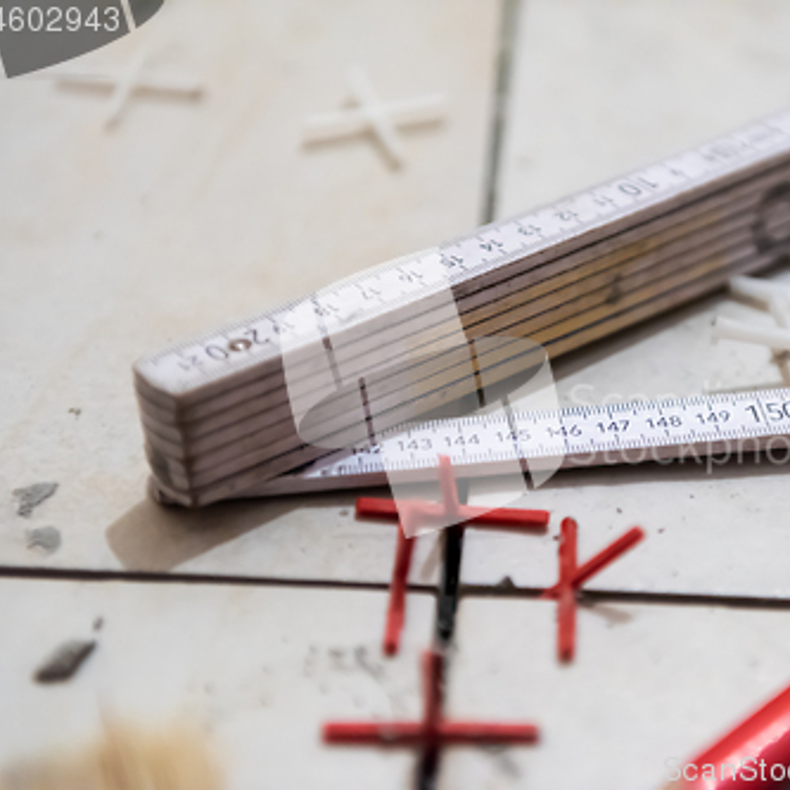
Q1. real length of the white plastic tile spacer @ (134, 84)? Reply in plain English.
A1. Around 3.8 centimetres long.

Q2. Roughly how long would you say the cross-shaped tile spacer @ (428, 722) is? Reply in plain English.
A2. I'd put the cross-shaped tile spacer @ (428, 722) at 3.8 centimetres.

Q3. depth of the white plastic tile spacer @ (134, 84)
Reply in plain English.
A3. 38.4 centimetres from the camera.

